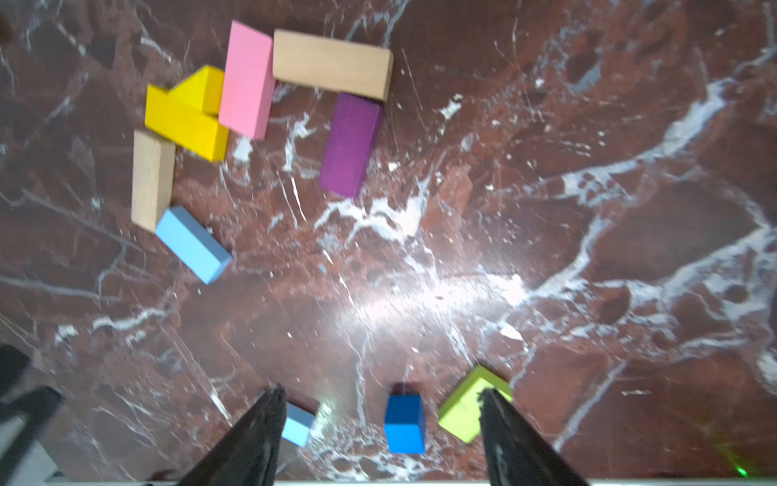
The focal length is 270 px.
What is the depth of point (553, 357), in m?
0.21
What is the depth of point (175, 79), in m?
0.21
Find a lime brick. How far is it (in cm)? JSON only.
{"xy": [459, 410], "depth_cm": 22.5}
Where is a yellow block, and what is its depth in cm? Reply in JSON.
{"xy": [192, 128], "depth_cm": 20.4}
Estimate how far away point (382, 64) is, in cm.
16.5
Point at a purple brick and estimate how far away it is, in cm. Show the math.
Pixel: (357, 112)
Opposite edges: (328, 140), (370, 151)
Span in pixels = sqrt((370 - 328)^2 + (151 - 140)^2) = 43 px
Real span: about 3.0 cm
Distance = focal length * real span / span in pixels = 270 * 3.0 / 43 = 18.8 cm
